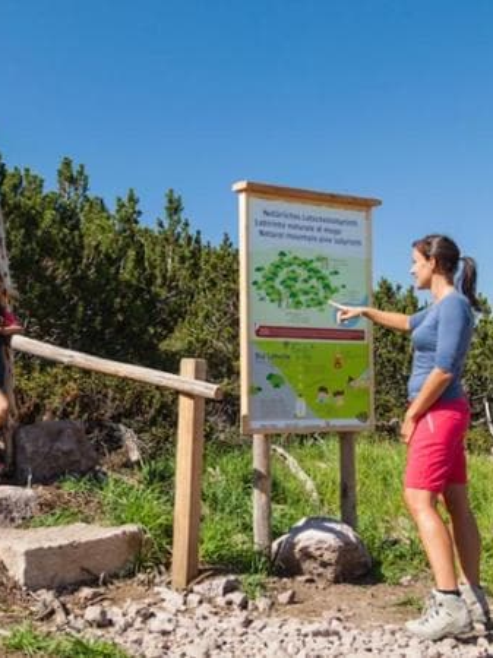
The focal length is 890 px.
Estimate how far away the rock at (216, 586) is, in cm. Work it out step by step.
Edge pixels: (192, 592), (239, 578)
True span ~ 25.7 cm
Span in pixels = sqrt((239 - 192)**2 + (592 - 578)**2) = 49 px
Depth = focal length * true span / span in pixels = 890 * 25.7 / 49 = 466.8 cm
